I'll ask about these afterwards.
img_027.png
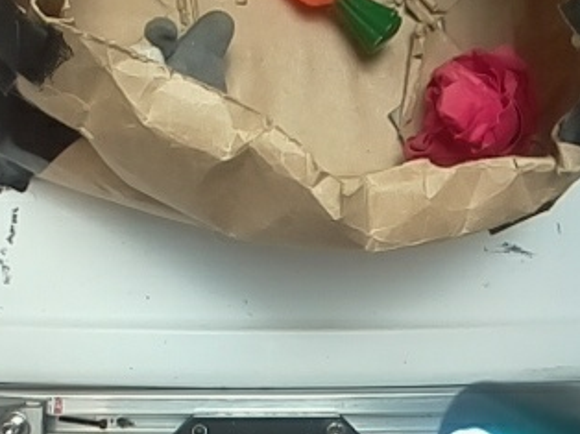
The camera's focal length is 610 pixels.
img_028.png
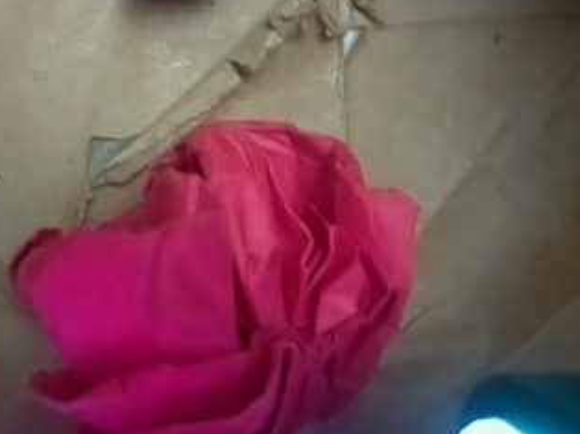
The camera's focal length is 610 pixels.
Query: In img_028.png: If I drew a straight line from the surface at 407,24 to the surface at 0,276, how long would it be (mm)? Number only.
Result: 95
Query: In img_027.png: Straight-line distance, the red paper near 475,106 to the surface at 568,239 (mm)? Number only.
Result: 97
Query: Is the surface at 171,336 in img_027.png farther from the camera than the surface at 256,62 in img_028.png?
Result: yes
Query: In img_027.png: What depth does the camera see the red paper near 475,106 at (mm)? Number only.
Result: 268
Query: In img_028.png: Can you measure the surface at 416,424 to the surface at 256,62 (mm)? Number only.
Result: 77
